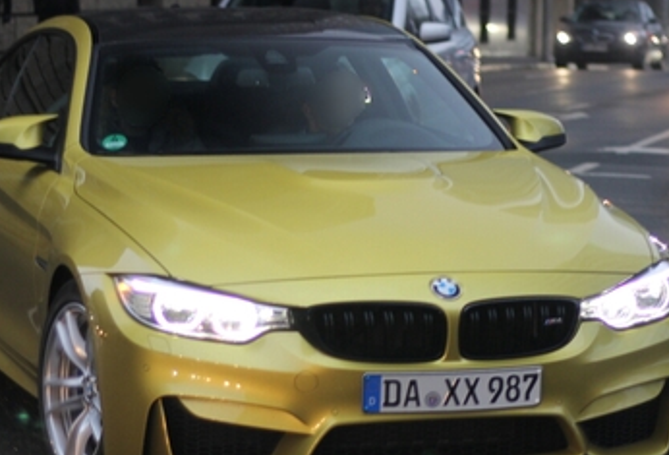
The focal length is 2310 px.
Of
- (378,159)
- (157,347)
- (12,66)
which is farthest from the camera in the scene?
(12,66)

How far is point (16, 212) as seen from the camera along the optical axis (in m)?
7.09

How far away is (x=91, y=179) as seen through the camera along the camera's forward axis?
22.2ft

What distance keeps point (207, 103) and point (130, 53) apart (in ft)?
1.06

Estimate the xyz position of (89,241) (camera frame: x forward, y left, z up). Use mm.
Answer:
(6295, 664, -37)

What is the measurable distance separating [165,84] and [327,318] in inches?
71.9

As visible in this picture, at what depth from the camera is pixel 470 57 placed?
21013mm

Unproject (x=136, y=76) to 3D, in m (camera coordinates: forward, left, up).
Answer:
(7.43, 0.63, 0.48)

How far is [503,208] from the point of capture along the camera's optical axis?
653cm

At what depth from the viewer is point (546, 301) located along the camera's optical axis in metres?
6.00

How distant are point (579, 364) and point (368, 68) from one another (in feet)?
6.69

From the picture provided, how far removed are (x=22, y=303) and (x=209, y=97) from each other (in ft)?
3.19

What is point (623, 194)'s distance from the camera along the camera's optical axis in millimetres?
16505

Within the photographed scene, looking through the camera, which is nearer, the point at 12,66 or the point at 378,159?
the point at 378,159

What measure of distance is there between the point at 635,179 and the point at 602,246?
1166 centimetres

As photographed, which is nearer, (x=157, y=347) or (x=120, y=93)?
(x=157, y=347)

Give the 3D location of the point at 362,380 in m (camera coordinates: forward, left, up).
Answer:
(5.79, -0.07, -0.38)

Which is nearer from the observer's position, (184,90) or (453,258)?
(453,258)

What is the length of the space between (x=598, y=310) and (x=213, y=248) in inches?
40.3

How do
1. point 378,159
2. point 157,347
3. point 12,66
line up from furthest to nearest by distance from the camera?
point 12,66, point 378,159, point 157,347

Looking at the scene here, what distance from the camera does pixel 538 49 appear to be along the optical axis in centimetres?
6196

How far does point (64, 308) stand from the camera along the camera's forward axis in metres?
6.37

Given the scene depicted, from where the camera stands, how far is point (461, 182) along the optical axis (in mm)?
6817
